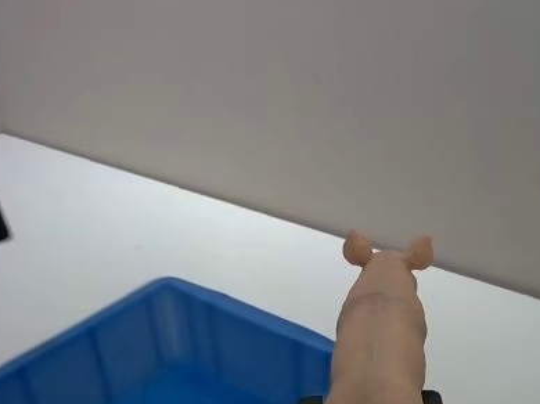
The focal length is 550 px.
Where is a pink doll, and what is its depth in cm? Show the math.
Position in the image: (382, 356)
Opposite edges: (331, 374), (424, 381)
Span in pixels = √((424 - 331)² + (381 - 374)²) = 93 px
Real span ≈ 2.6 cm
Distance = focal length · real span / span in pixels = 550 · 2.6 / 93 = 15.4 cm
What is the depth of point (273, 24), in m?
0.55
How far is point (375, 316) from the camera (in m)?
0.16
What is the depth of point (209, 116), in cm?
64.4
